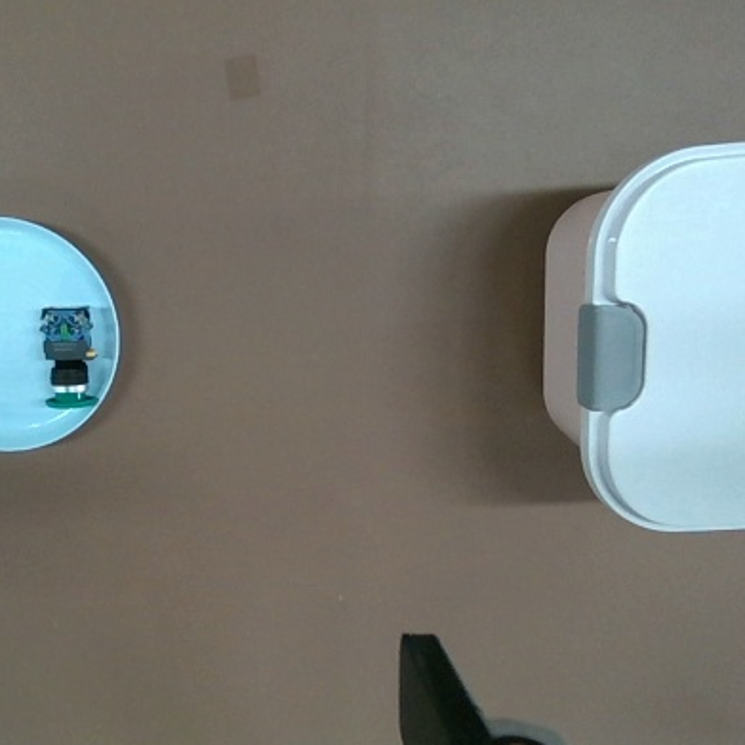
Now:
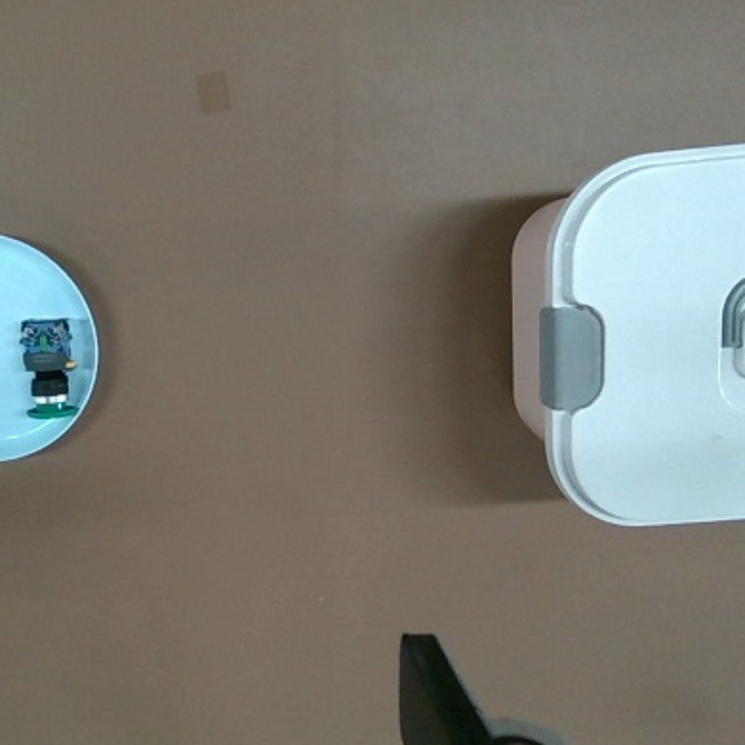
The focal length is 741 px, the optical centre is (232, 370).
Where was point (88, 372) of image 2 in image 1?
[109, 362]
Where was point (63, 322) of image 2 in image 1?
[84, 311]
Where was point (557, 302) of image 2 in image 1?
[598, 299]
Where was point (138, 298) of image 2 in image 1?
[160, 287]
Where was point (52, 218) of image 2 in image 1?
[75, 203]
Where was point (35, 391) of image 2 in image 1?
[54, 380]
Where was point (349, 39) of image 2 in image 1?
[384, 24]
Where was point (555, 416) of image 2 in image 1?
[592, 417]
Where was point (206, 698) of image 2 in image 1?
[221, 694]
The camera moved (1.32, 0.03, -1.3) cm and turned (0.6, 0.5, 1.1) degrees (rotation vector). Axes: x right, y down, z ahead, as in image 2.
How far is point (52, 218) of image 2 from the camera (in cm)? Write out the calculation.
Match in image 1: (75, 203)
Lens distortion: small
Corrected for the turn = (75, 203) rotated by (-0.6, -0.5, -1.1) degrees = (65, 214)
Disparity in x = 65 - 52 = 13 px
Pixels from centre = 65 - 232 = -167 px
Depth = (focal length · move right - pixels from centre · move ahead) / disparity = (741 · 1.32 - (-167) · (-1.3)) / 13 = (978.12 - 217.1) / 13 = 761.02 / 13 = 58.5 cm
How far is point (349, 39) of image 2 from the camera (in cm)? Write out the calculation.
Match in image 1: (384, 24)
Lens distortion: small
Corrected for the turn = (384, 24) rotated by (-0.6, -0.5, -1.1) degrees = (370, 31)
Disparity in x = 370 - 349 = 21 px
Pixels from centre = 370 - 232 = 138 px
Depth = (focal length · move right - pixels from centre · move ahead) / disparity = (741 · 1.32 - 138 · (-1.3)) / 21 = (978.12 - (-179.4)) / 21 = 1157.52 / 21 = 55.1 cm
